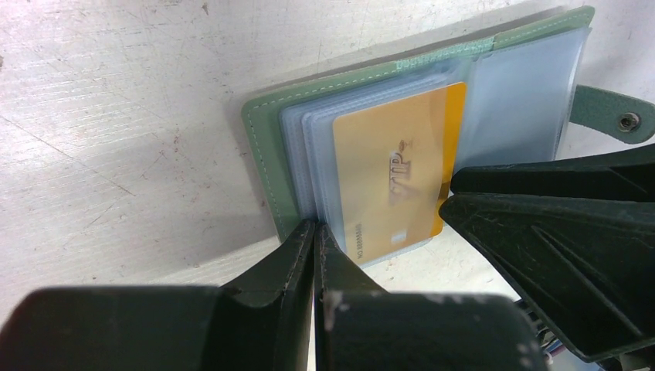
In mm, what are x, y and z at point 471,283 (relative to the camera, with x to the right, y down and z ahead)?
(114, 73, 260)

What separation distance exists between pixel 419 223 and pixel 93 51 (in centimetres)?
14.5

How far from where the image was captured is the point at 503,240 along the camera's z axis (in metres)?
0.140

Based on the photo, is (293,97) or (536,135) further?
(536,135)

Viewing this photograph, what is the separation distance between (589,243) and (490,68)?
0.254 ft

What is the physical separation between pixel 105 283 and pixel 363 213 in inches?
4.25

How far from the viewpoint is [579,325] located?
0.132m

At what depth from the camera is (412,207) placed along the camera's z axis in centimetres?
15.8

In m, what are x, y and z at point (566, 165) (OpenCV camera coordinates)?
(0.105, -0.010, 0.144)

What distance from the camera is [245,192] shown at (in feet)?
0.444

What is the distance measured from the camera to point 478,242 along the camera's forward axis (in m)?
0.145

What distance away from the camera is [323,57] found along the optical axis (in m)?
0.120

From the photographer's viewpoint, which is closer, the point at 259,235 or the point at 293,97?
the point at 293,97

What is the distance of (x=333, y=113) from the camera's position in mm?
117

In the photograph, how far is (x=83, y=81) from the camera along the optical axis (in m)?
0.095

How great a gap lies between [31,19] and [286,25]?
2.67 inches

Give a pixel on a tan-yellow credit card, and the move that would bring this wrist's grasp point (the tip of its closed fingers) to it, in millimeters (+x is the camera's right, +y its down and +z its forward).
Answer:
[394, 170], offset (34, -25, -9)
